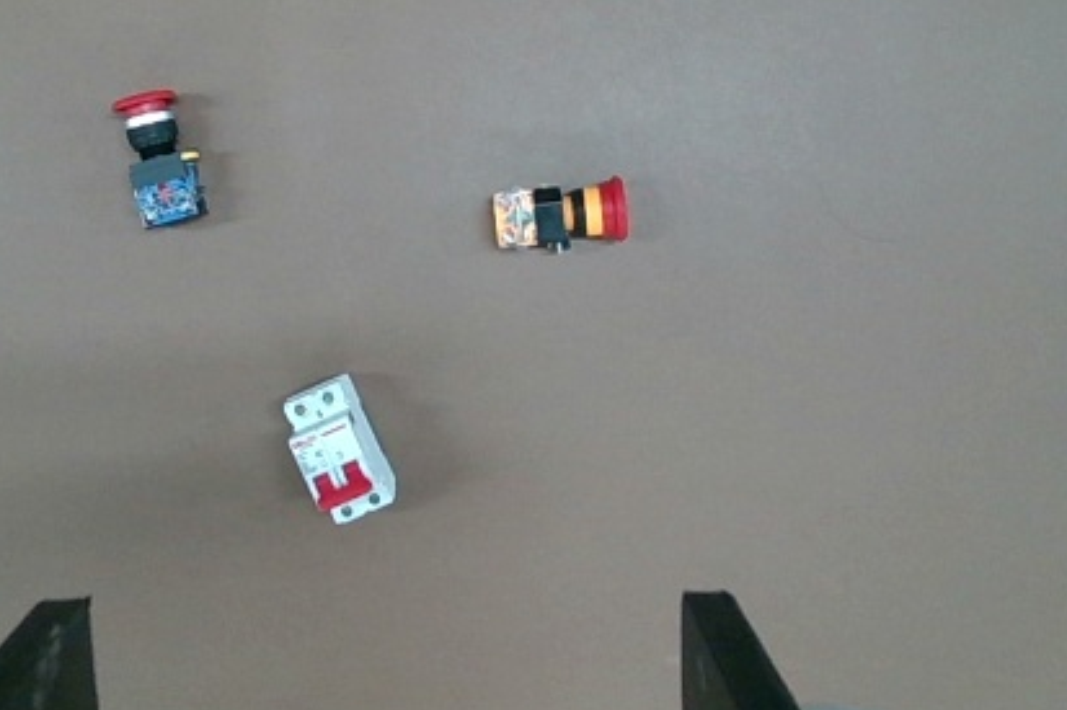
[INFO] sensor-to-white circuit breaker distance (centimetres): 55.0
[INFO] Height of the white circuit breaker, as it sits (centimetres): 7.0
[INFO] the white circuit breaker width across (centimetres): 4.6
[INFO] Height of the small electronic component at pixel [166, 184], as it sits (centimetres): 2.9
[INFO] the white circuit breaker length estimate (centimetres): 7.7
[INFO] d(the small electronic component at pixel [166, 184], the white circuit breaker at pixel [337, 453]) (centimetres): 18.4
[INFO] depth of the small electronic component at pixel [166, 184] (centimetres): 58.2
